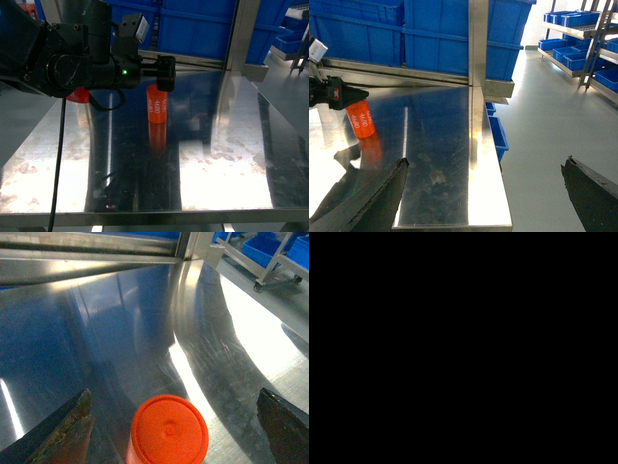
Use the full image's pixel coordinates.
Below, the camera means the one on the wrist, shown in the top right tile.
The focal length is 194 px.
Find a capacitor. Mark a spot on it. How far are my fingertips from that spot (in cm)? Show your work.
Where the fingertips would meet: pixel (483, 164), depth ≈ 10.1 cm
Capacitor: pixel (362, 123), depth ≈ 45.4 cm
Forward = object depth - fingertip depth = 45.4 - 10.1 = 35.3 cm
Right of the fingertips ≈ -25.3 cm
Down from the fingertips ≈ -1.6 cm
Distance = sqrt(forward^2 + right^2 + down^2) = sqrt(35.3^2 + (-25.3)^2 + (-1.6)^2) = 43.5 cm
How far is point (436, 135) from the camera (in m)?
0.49
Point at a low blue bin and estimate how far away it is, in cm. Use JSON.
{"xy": [500, 136], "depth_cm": 121.4}
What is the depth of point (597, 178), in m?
0.08
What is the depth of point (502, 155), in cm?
109.5
